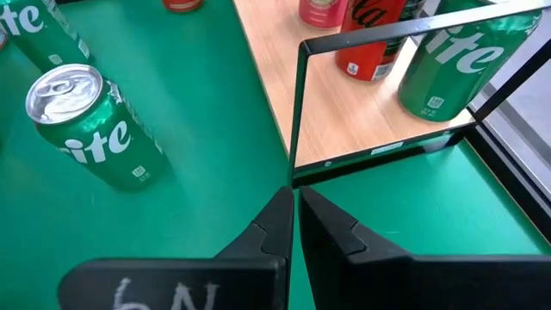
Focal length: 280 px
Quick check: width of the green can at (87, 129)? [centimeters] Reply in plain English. The span of the green can at (87, 129) from edge to edge is 6.3 centimeters.
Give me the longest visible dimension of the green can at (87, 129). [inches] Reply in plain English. Lengthwise, the green can at (87, 129) comes in at around 5.1 inches.
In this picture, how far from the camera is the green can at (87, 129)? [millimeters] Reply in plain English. In camera coordinates, the green can at (87, 129) has a depth of 201 millimeters.
